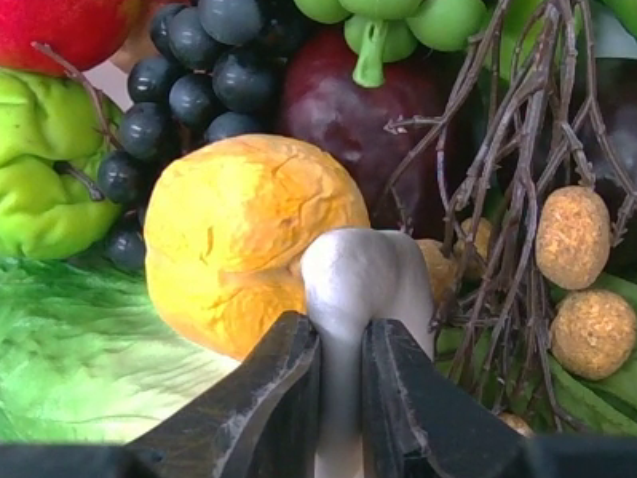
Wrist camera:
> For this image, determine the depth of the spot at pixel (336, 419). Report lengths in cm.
Around 13.6 centimetres
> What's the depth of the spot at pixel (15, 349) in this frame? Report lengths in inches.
Around 8.6 inches
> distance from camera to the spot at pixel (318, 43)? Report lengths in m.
Around 0.201 metres
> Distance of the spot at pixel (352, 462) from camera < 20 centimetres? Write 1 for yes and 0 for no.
1
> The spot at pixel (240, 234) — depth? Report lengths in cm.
Around 15.9 centimetres
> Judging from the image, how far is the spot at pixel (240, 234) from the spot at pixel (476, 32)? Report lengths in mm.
Around 79 millimetres
